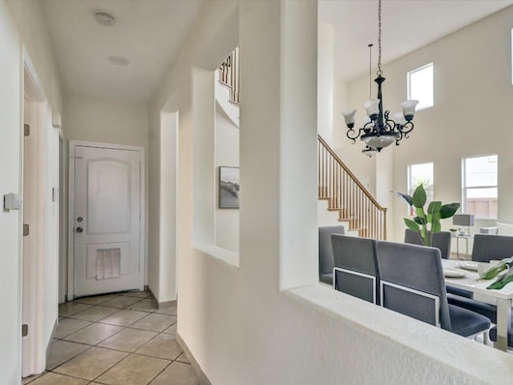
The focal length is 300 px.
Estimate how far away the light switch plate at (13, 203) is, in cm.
146.8
